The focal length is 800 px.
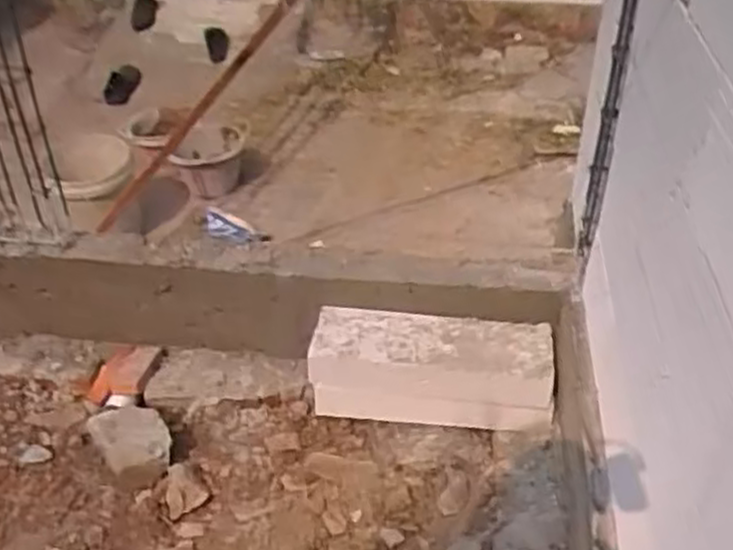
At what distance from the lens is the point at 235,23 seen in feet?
7.948

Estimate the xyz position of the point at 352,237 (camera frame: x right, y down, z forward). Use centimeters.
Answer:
(-4.6, -12.3, 262.1)

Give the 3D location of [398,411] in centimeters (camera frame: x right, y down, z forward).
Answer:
(7.4, 31.5, 184.4)

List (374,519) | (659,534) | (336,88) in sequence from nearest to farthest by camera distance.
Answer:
(659,534) → (374,519) → (336,88)

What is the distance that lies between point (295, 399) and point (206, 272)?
0.370 meters

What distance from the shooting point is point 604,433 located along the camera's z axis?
1.430m

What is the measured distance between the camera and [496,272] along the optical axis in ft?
6.121

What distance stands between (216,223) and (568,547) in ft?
4.195

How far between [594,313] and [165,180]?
1306 mm

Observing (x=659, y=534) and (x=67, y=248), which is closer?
(x=659, y=534)

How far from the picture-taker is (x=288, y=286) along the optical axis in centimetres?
182.8

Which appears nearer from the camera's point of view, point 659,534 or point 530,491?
point 659,534

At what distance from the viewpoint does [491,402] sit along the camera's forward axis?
71.94 inches

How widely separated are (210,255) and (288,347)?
0.306 meters

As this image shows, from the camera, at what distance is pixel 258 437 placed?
1859 mm

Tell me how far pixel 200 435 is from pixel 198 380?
0.136 meters

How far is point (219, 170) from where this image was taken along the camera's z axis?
226.8 centimetres

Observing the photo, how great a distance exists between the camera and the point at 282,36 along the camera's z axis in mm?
2536

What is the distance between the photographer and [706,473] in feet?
3.412

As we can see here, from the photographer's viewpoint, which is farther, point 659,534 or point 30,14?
point 30,14

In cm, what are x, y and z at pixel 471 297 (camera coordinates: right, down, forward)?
(24.6, 5.3, 186.6)

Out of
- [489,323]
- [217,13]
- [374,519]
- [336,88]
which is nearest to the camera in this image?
[374,519]

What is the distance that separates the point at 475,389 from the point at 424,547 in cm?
36.7
